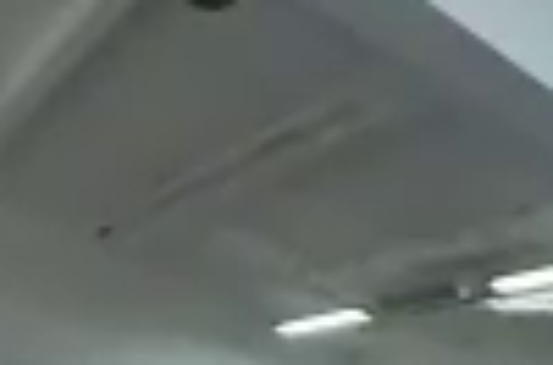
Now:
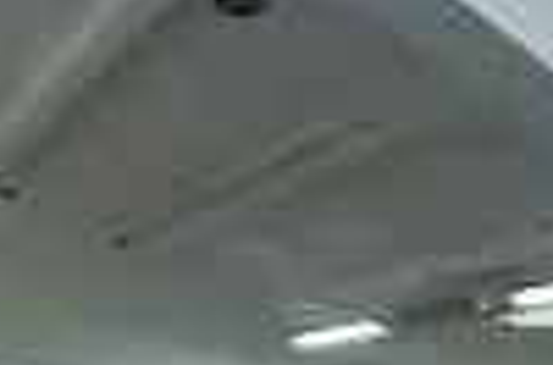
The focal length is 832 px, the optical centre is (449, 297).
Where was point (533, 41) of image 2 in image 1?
[491, 33]
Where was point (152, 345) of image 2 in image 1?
[135, 336]
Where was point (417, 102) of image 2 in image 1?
[393, 90]
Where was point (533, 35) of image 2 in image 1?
[491, 27]
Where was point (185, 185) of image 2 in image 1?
[165, 175]
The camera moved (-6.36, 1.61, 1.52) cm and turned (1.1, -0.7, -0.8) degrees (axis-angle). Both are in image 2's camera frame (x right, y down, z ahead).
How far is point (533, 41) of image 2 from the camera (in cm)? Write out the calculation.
In image 1: (491, 33)
Lens distortion: too large to triangulate
Estimated depth ≈ 181.3 cm
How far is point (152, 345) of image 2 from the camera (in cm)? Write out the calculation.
In image 1: (135, 336)
Lens distortion: too large to triangulate
Estimated depth ≈ 659.7 cm
